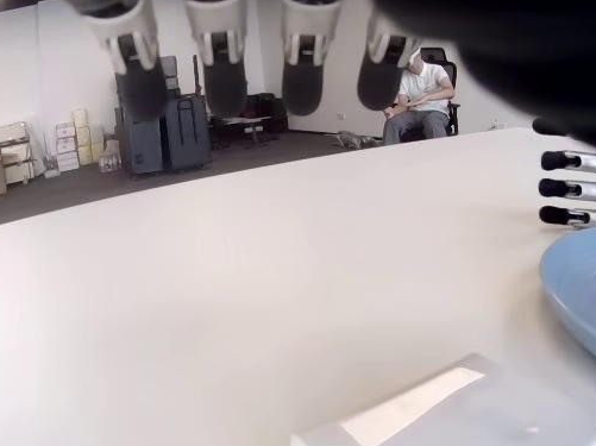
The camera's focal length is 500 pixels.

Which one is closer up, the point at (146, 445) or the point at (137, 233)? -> point at (146, 445)
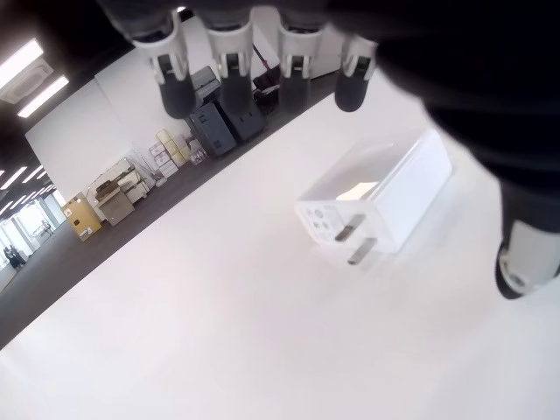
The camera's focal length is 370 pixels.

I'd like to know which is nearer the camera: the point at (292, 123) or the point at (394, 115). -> point at (394, 115)
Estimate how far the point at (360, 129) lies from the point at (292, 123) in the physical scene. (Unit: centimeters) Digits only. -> 18.1
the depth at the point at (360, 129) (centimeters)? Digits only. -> 34.1
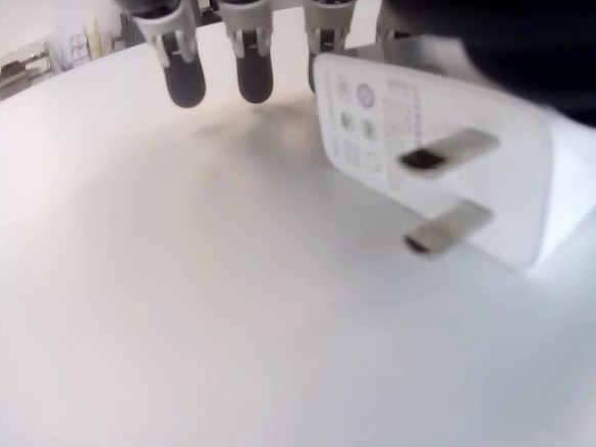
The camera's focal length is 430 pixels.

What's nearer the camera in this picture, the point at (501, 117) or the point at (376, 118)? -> point at (501, 117)
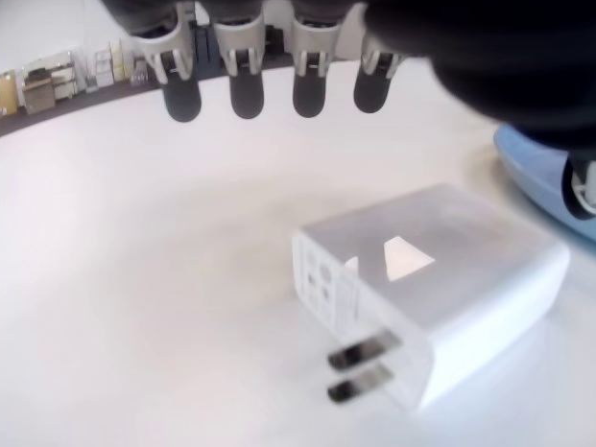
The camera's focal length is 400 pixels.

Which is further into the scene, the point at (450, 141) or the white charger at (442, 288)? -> point at (450, 141)
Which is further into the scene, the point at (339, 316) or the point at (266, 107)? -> point at (266, 107)
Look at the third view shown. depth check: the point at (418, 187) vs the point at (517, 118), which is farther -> point at (418, 187)
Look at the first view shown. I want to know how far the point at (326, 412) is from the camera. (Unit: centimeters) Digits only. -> 17.1
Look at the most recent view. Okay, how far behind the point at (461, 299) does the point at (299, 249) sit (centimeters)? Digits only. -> 3.5
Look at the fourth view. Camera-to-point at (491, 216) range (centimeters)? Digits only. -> 12.1
